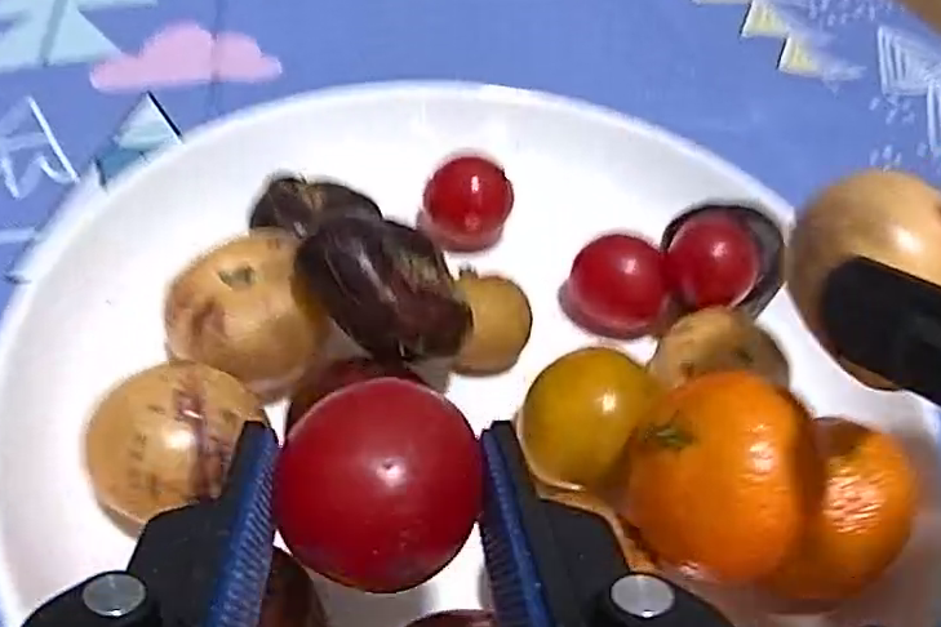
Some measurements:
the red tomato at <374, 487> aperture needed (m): 0.029
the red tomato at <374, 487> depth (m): 0.103
